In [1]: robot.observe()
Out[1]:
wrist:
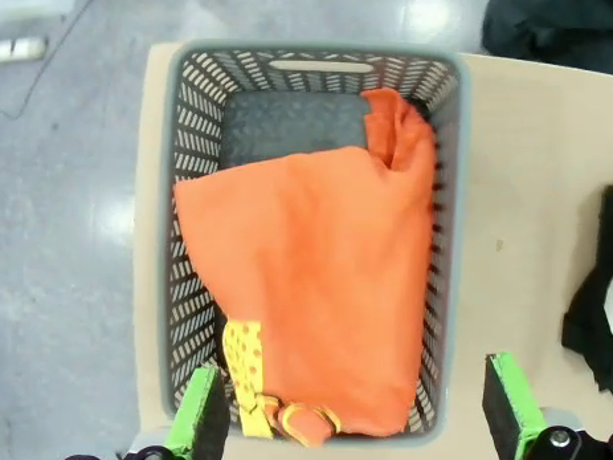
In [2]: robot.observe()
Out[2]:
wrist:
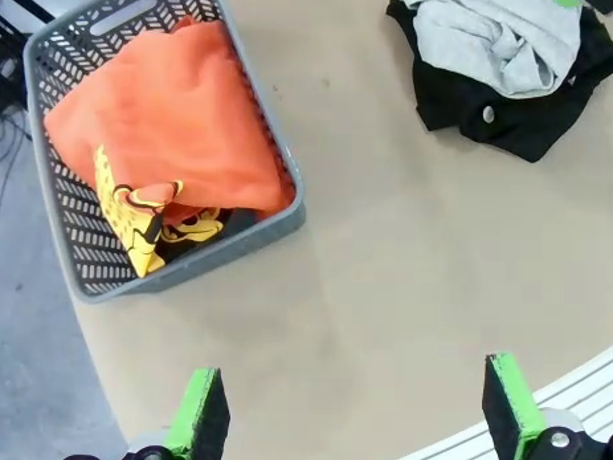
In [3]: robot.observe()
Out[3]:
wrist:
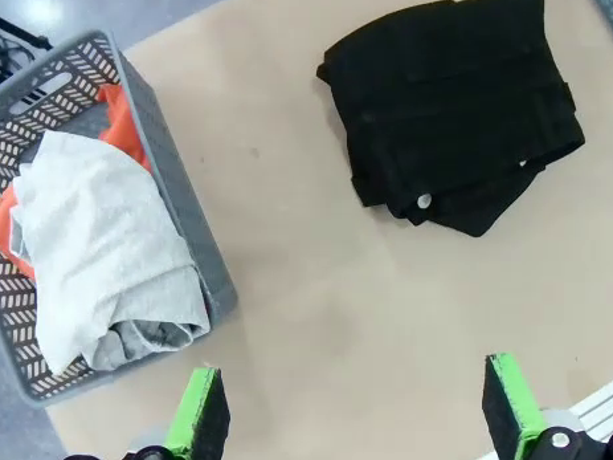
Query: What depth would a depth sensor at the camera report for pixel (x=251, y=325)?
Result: 0.494 meters from the camera.
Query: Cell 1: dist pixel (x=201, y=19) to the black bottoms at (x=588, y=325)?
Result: Around 1.351 meters, point to point.
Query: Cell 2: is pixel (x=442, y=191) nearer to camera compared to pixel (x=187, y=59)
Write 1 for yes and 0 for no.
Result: 0
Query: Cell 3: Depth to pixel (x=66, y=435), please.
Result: That's 0.508 meters.
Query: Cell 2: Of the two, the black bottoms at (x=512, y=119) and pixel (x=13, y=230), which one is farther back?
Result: The farther one is pixel (x=13, y=230).
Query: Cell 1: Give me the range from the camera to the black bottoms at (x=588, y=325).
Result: Maybe 0.412 meters.
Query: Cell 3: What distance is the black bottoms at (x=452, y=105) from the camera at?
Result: The black bottoms at (x=452, y=105) sits about 0.417 meters away.
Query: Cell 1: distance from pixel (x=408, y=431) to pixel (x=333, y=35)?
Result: I'd say 1.210 meters.
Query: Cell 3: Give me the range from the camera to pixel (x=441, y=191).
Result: Pixel (x=441, y=191) sits about 0.403 meters away.
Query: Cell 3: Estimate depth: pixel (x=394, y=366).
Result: 0.480 meters or so.
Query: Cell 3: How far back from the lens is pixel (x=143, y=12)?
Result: 1.479 meters, roughly.
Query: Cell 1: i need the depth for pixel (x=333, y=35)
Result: Depth: 1.320 meters.
